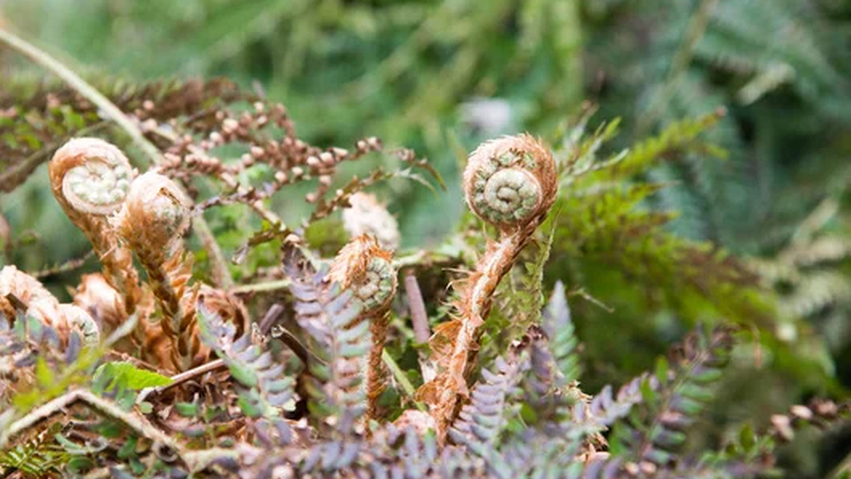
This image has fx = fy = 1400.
### Depth of the brown fuzzy stalk at column 511, row 209 from the viewer?
20.8 inches

### Tell me how wide the curled fern head at column 511, row 182 is.
1.4 inches

### Compute the real length of the brown fuzzy stalk at column 511, row 209.
4.7 inches

